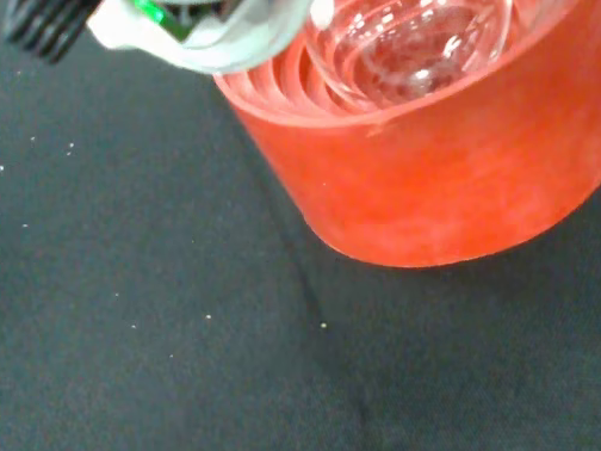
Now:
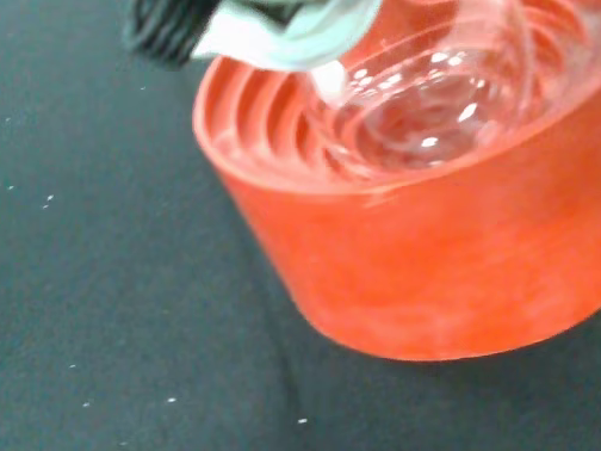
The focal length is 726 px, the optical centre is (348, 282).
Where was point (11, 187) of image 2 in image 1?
[33, 138]
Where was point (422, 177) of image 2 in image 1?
[416, 105]
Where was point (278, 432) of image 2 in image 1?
[303, 336]
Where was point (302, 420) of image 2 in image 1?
[323, 325]
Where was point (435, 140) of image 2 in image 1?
[427, 72]
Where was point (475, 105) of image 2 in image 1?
[461, 38]
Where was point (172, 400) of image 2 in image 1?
[209, 316]
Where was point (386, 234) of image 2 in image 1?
[385, 158]
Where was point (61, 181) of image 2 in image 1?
[80, 129]
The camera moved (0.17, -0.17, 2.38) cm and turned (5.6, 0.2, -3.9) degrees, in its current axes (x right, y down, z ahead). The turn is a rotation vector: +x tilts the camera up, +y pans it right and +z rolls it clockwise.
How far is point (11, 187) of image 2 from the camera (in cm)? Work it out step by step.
Same point in image 1: (33, 138)
Lens distortion: small
Corrected for the turn = (33, 138) rotated by (-5.6, -0.2, 3.9) degrees = (43, 190)
Disparity in x = 43 − 11 = 32 px
Pixels from centre = 43 − 348 = -305 px
Depth = (focal length × move right − pixels from centre × move ahead) ÷ disparity = (726 × 0.17 − (-305) × 2.38) ÷ 32 = (123.42 − (-725.9)) ÷ 32 = 849.32 ÷ 32 = 26.5 cm
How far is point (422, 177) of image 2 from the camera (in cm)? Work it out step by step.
Same point in image 1: (416, 105)
Lens distortion: small
Corrected for the turn = (416, 105) rotated by (-5.6, -0.2, 3.9) degrees = (421, 183)
Disparity in y = 183 − 177 = 6 px, too small to triangulate
Depth ≈ 11.8 cm
